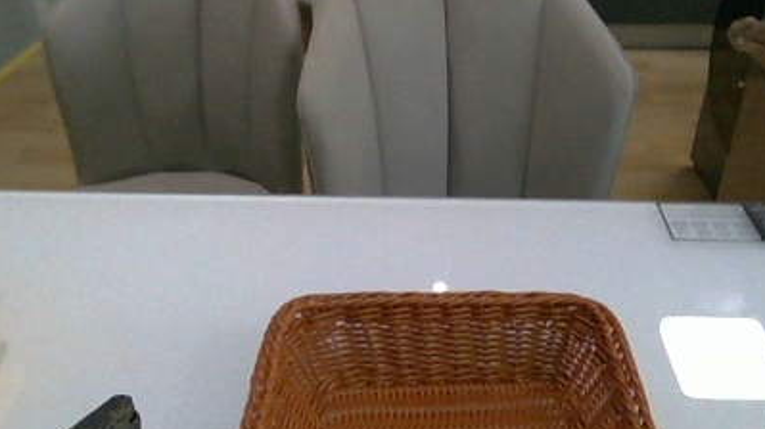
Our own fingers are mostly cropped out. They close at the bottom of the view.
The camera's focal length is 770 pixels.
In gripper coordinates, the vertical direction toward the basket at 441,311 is down.
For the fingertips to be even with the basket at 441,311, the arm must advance 15 in.
